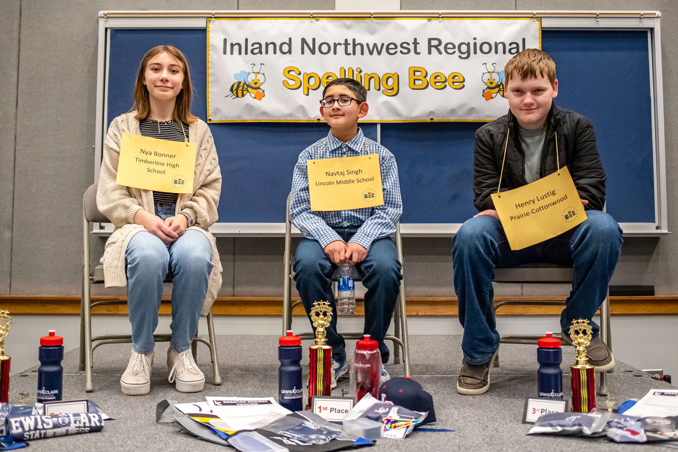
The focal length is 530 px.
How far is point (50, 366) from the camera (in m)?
1.558
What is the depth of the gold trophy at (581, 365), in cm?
144.3
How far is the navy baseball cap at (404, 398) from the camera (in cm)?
147.2
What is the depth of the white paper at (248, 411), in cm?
147.0
